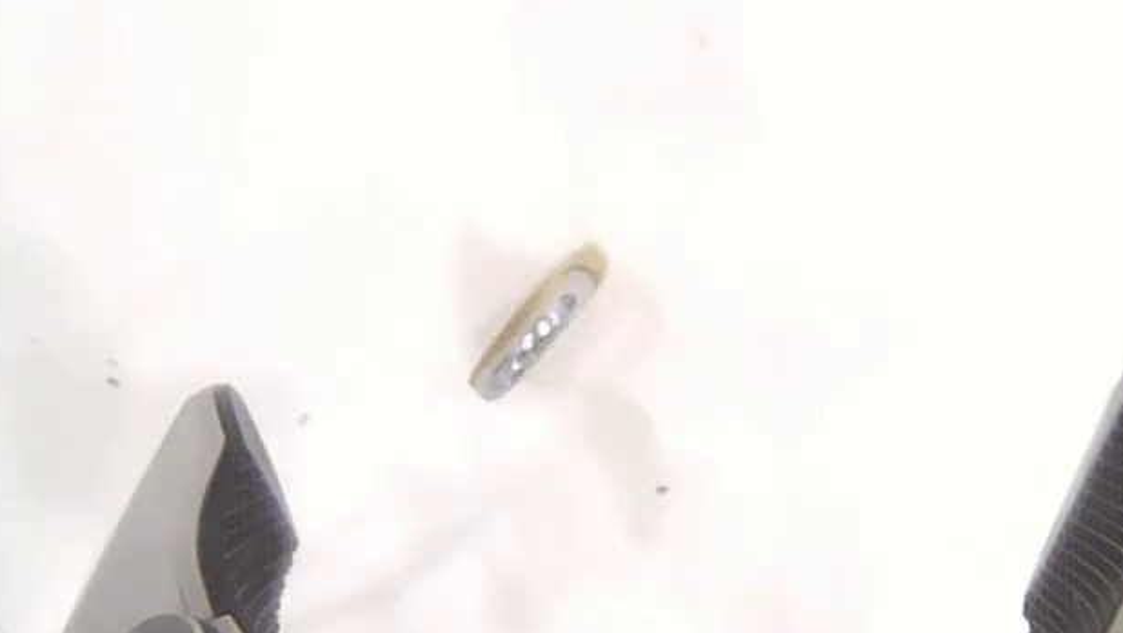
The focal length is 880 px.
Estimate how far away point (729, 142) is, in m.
0.245
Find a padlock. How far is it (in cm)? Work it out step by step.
Pixel: (536, 322)
Endpoints: (480, 395), (600, 249)
Size in pixels = √((600 − 480)² + (395 − 249)²) = 189 px
Physical size ≈ 5.3 cm
Depth = focal length × physical size ÷ size in pixels = 880 × 5.3 ÷ 189 = 24.7 cm
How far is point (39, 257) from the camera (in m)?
0.231
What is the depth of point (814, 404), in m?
0.261
